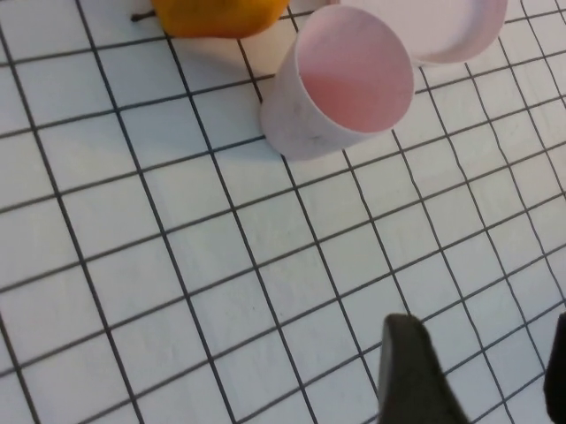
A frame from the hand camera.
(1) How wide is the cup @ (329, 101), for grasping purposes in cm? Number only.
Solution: 7.3
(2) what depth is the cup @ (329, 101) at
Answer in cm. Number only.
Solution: 37.9
